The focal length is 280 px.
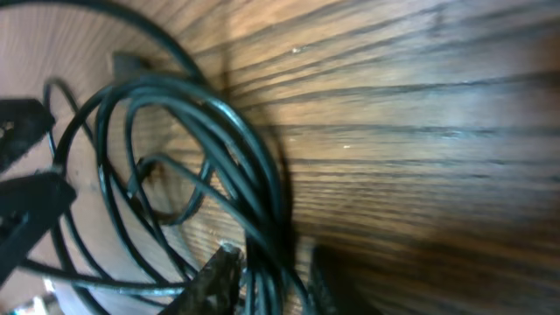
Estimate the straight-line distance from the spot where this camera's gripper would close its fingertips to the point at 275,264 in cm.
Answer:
0.5

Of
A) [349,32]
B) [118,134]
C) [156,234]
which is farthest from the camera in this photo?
[118,134]

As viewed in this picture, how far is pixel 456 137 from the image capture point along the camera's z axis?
0.061 metres

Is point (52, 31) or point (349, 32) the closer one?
point (349, 32)

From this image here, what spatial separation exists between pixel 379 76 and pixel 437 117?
0.017m

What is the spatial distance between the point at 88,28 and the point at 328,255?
0.192 meters

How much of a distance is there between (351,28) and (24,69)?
0.398 m

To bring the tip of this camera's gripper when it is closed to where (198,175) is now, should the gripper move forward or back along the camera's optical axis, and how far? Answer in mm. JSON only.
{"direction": "forward", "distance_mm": 30}

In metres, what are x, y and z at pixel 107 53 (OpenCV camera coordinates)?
(-0.100, -0.060, 0.166)

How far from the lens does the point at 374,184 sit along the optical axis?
0.252 ft

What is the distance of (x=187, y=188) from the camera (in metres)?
0.143

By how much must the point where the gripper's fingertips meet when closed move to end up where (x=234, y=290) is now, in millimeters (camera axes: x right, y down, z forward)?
(-12, 2, -18)

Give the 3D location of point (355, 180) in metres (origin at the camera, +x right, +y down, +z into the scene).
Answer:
(0.022, 0.007, 0.080)

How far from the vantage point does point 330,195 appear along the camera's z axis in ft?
0.286

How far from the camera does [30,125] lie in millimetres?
133

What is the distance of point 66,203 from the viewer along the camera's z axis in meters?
0.101

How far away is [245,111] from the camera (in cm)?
10.2

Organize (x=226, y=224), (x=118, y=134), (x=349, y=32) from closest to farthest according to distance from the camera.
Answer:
(x=349, y=32) → (x=226, y=224) → (x=118, y=134)

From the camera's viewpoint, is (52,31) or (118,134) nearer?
(118,134)

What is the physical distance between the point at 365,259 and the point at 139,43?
13.9 centimetres

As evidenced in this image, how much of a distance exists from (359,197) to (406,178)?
0.015m

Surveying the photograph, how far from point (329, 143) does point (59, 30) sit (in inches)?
9.24

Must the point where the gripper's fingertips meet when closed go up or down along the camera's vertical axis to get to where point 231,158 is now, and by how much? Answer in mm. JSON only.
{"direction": "up", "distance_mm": 34}

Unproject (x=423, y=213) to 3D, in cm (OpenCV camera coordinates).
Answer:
(3.6, 1.4, 7.0)

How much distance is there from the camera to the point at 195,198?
0.437 ft

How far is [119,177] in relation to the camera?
19.7 cm
